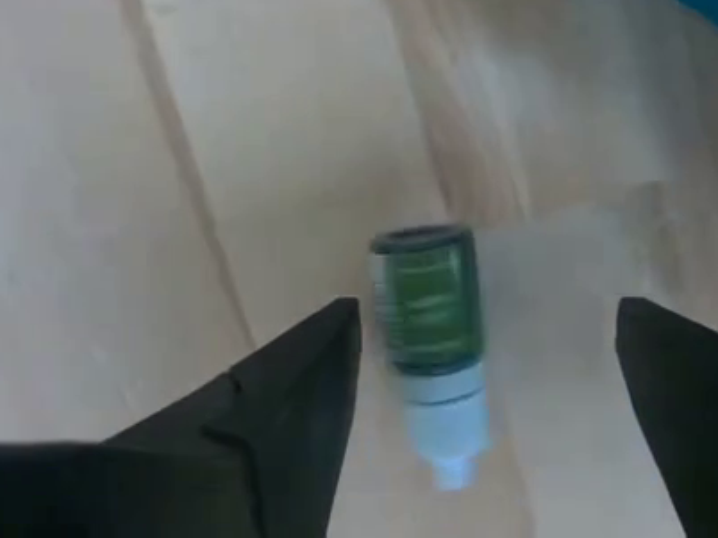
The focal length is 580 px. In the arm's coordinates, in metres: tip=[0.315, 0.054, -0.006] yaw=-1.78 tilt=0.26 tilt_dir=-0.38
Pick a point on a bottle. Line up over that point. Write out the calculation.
Bottle: at (425, 285)
Going straight down, the gripper lands at: (489, 318)
Gap right in the picture: about -0.012 m
Gap up in the picture: about 0.009 m
Picture right, in the arm's axes = (cos(yaw), sin(yaw)) = (cos(-1.78), sin(-1.78)) = (-0.208, -0.978)
Picture up, in the arm's axes = (-sin(yaw), cos(yaw)) = (0.978, -0.208)
Move = gap right * picture right + gap up * picture up = -0.012 * (-0.208, -0.978) + 0.009 * (0.978, -0.208) = (0.011, 0.010) m
Goal = tip + move = (0.315, 0.054) + (0.011, 0.010) = (0.326, 0.064) m
Length of the move = sqrt(0.011^2 + 0.010^2) = 0.015 m
Lined up before moving (within 0.02 m)? 0.015 < 0.02, so yes
